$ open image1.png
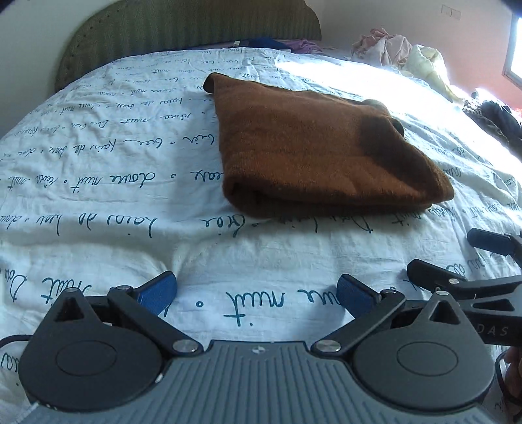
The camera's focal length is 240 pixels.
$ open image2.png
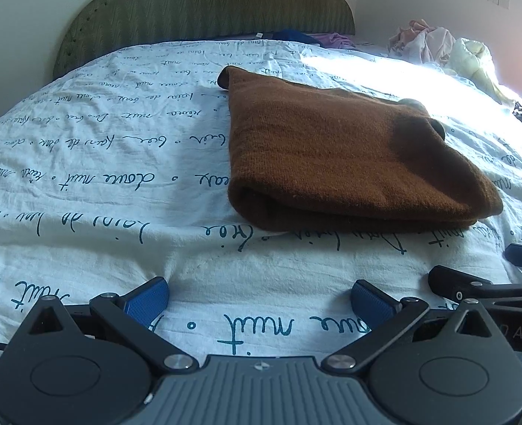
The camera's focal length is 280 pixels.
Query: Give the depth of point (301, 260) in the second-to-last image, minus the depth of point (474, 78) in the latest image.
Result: -18.1 in
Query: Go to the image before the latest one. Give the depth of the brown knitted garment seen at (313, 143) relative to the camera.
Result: roughly 7.8 in
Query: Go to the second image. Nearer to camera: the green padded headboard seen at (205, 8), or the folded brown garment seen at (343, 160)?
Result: the folded brown garment
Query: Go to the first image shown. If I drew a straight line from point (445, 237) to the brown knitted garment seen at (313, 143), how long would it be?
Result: roughly 6.0 in
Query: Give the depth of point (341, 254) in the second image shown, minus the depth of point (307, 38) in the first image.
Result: -59.4 in
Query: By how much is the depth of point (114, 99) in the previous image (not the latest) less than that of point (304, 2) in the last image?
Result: 41.1 in
